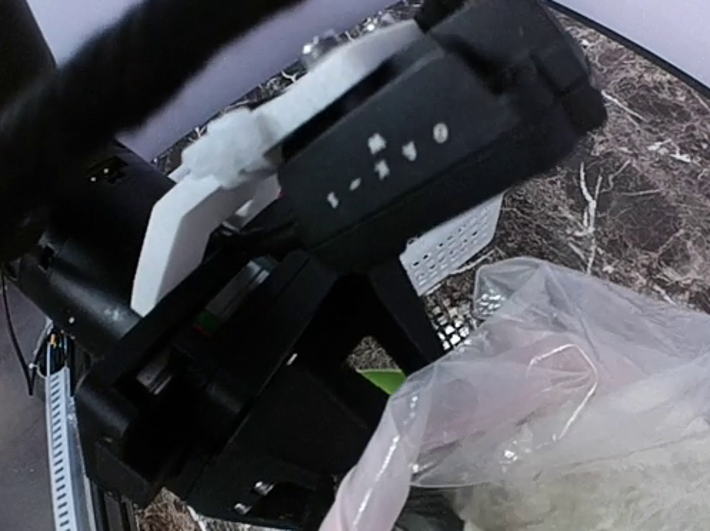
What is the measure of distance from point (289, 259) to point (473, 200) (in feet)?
0.21

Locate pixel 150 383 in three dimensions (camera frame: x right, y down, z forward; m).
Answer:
(-0.040, 0.023, 0.089)

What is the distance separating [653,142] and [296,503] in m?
0.44

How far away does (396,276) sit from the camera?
0.14 meters

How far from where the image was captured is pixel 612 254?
0.36m

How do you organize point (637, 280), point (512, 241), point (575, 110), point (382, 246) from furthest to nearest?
point (512, 241)
point (637, 280)
point (382, 246)
point (575, 110)

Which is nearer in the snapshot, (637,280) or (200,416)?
(200,416)

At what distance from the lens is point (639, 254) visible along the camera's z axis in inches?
13.81

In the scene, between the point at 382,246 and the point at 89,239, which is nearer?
the point at 382,246

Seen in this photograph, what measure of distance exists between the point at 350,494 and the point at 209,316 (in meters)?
0.05

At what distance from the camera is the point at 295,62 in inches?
28.98

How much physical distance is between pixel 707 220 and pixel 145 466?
1.398 ft

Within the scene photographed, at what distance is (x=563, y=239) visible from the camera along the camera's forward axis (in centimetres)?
38.6

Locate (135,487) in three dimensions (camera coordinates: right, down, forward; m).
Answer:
(-0.049, 0.050, 0.094)

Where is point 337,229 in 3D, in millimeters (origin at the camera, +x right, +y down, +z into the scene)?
(-3, -6, 74)

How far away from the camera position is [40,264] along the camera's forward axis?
10.7 cm

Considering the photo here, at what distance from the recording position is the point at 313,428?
3.85 inches

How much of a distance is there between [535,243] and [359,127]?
365mm

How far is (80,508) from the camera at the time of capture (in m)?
0.42

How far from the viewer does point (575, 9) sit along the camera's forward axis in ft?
1.79

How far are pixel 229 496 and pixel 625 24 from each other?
2.032 feet

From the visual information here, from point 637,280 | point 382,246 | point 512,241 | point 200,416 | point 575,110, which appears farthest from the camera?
point 512,241
